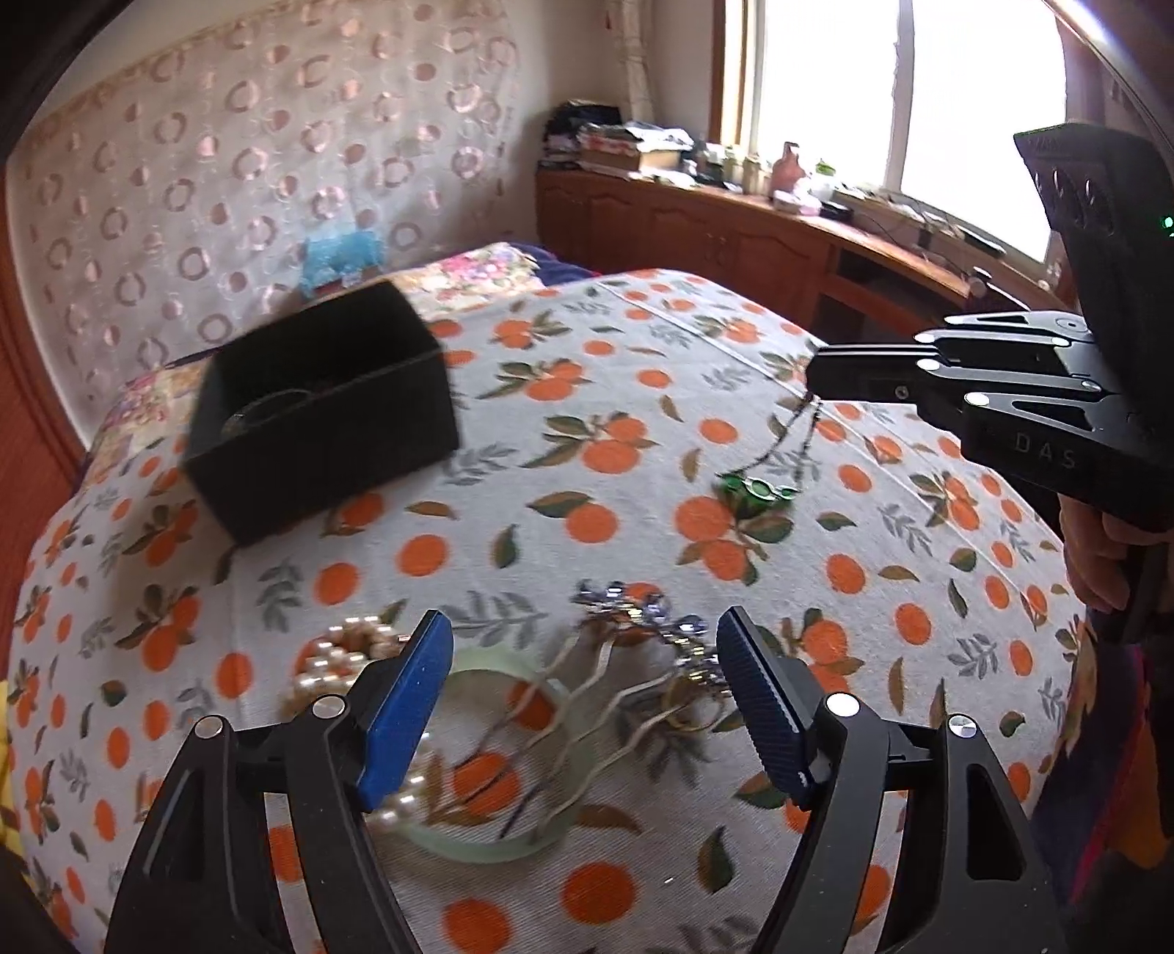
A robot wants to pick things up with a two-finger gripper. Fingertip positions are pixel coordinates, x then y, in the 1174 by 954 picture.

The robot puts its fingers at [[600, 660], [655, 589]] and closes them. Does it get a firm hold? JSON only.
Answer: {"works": true}

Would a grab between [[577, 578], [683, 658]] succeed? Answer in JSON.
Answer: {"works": false, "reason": "finger_hits_object"}

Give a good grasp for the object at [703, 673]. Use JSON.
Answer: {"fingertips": [[619, 680], [687, 591]]}

